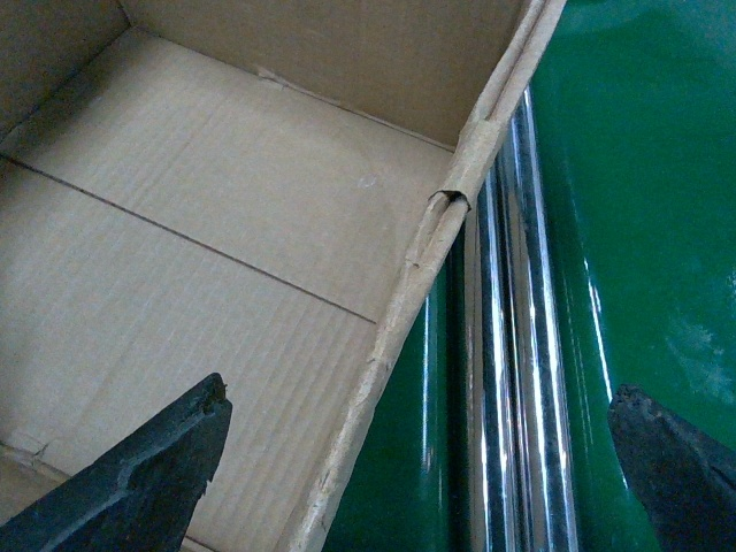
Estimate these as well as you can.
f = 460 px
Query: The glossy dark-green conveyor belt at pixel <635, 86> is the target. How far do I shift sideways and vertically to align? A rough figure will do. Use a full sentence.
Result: In its own frame, the gripper should go toward the glossy dark-green conveyor belt at pixel <635, 86> by 8 inches to the right and 1 inch up.
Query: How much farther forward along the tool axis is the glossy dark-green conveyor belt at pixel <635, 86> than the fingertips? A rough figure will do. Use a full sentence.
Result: To be level with the glossy dark-green conveyor belt at pixel <635, 86>, the gripper must still advance 15 inches.
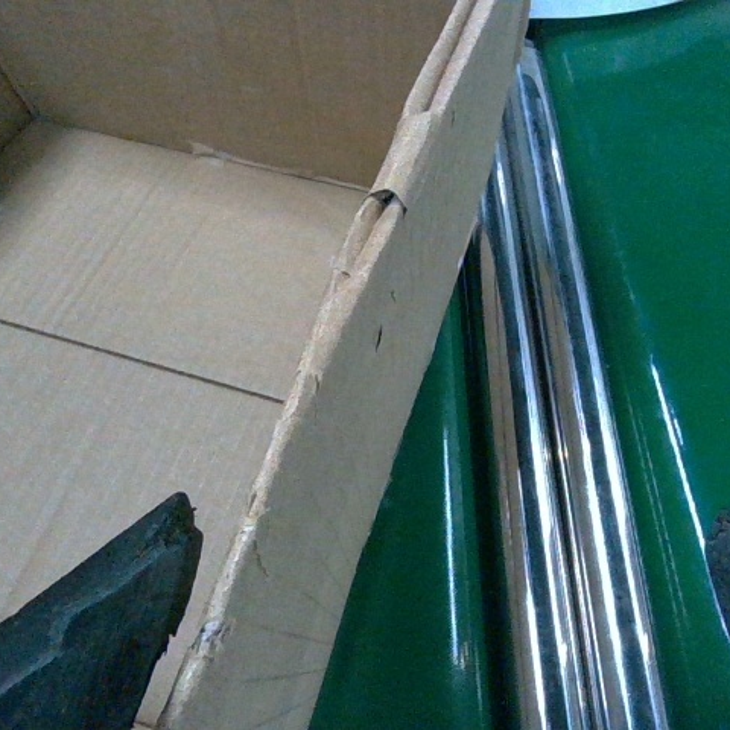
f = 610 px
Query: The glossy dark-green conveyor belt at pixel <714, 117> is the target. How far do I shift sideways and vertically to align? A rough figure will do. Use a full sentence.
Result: In its own frame, the gripper should go toward the glossy dark-green conveyor belt at pixel <714, 117> by 8 inches to the right and 1 inch up.
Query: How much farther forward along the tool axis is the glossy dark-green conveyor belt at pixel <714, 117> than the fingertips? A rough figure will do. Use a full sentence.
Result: To be level with the glossy dark-green conveyor belt at pixel <714, 117>, the gripper must still advance 15 inches.
